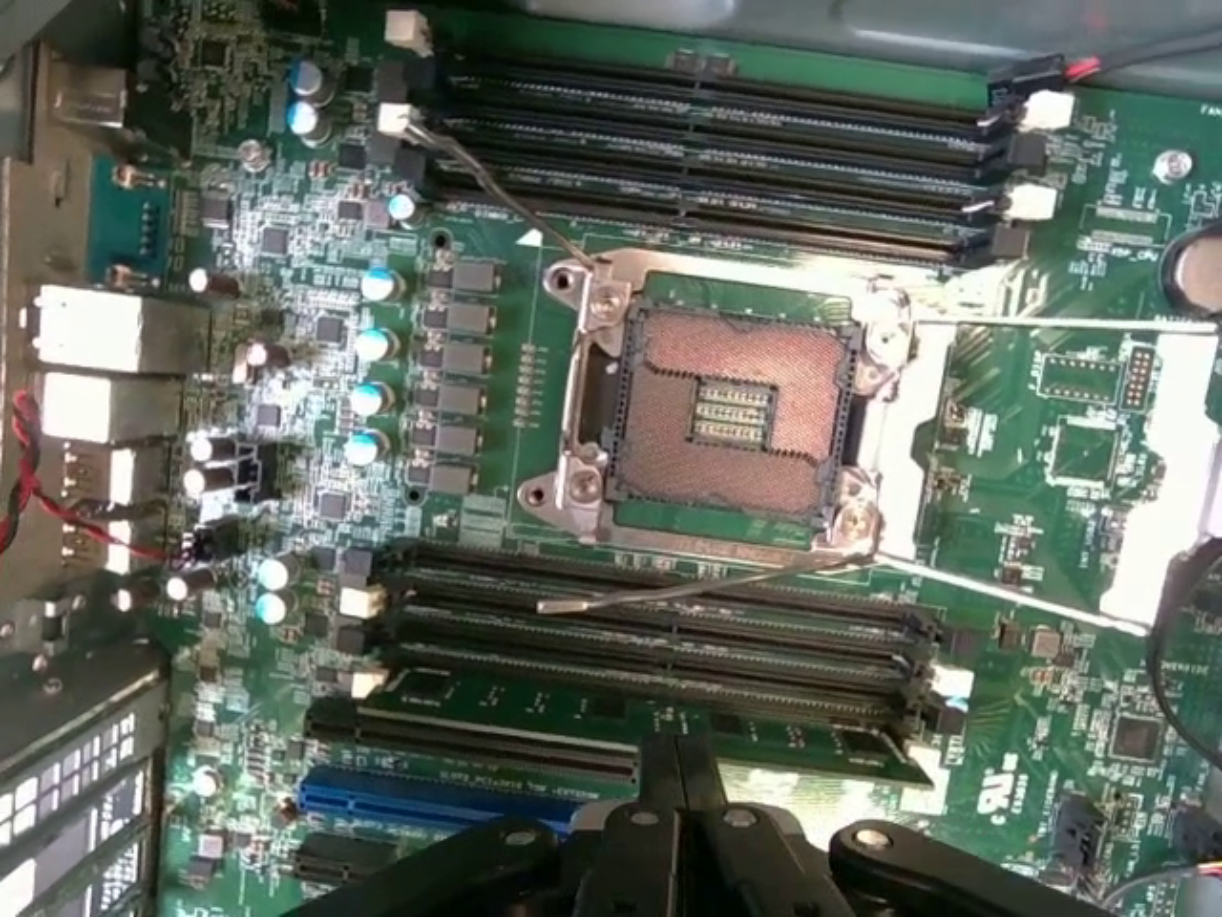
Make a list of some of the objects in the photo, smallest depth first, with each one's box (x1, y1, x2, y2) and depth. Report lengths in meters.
- black cable: [1069, 25, 1222, 82]; 0.171 m
- black cable: [1144, 539, 1222, 770]; 0.191 m
- green computer motherboard: [90, 0, 1222, 917]; 0.197 m
- black cable: [1100, 865, 1222, 909]; 0.203 m

